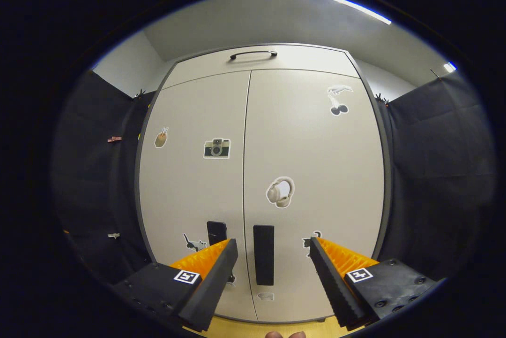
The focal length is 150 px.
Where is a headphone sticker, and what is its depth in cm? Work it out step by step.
Position in the image: (281, 189)
Opposite edges: (270, 184), (291, 197)
Size in the image = √((291 - 270)² + (197 - 184)²) = 25 px
Real size ≈ 4.1 cm
Distance = focal length · real size / size in the image = 150 · 4.1 / 25 = 24.6 cm
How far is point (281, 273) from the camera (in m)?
0.23
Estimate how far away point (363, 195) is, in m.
0.23
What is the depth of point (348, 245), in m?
0.22
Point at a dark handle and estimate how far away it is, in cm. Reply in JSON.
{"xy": [262, 230], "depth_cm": 22.7}
